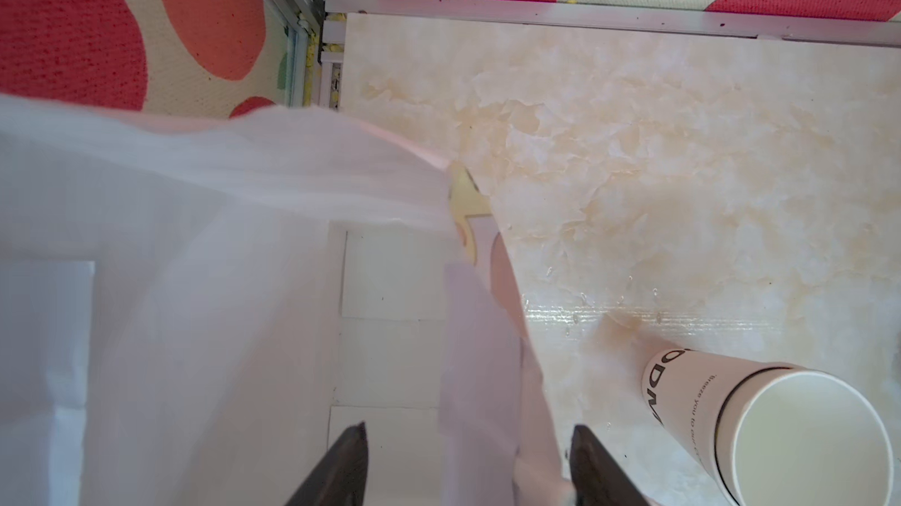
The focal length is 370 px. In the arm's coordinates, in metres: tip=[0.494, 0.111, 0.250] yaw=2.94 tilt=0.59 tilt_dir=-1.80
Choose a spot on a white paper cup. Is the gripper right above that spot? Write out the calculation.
White paper cup: at (804, 448)
Where the gripper would land: (463, 325)
Error right in the image ≈ 0.213 m
Error up in the image ≈ -0.062 m
Image right, in the arm's axes = (cos(yaw), sin(yaw)) = (cos(2.94), sin(2.94)) = (-0.980, 0.200)
Image up, in the arm's axes = (-sin(yaw), cos(yaw)) = (-0.200, -0.980)
Move = error right * image right + error up * image up = 0.213 * (-0.980, 0.200) + (-0.062) * (-0.200, -0.980) = (-0.196, 0.103) m
New position = tip + move = (0.494, 0.111) + (-0.196, 0.103) = (0.298, 0.214) m
Distance to move = sqrt((-0.196)^2 + 0.103^2) = 0.221 m
Lined up (within 0.02 m)? 0.221 >= 0.02, so no
